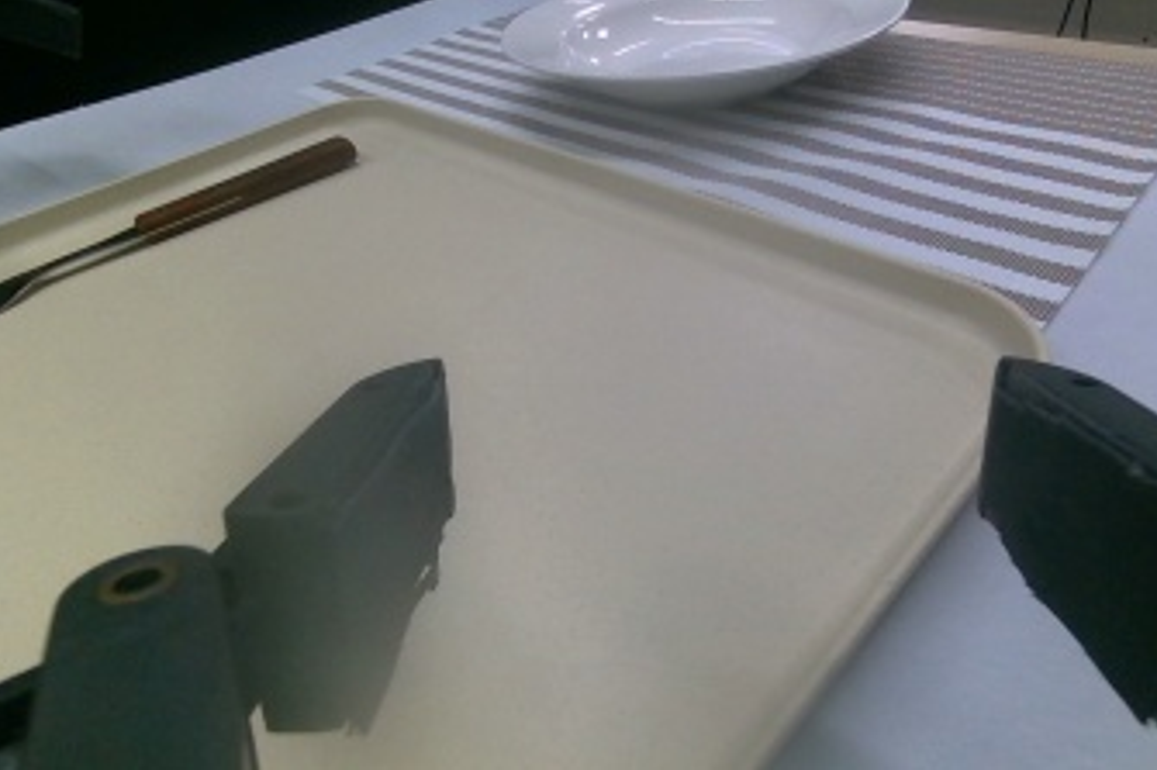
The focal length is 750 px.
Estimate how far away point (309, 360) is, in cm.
23.9
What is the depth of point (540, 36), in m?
0.409
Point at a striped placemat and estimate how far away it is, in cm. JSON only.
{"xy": [961, 157], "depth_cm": 30.5}
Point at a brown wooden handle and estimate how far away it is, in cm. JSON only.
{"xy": [326, 157], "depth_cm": 35.3}
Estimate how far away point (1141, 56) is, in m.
0.421
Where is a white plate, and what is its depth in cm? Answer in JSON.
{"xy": [695, 36], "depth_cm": 44.8}
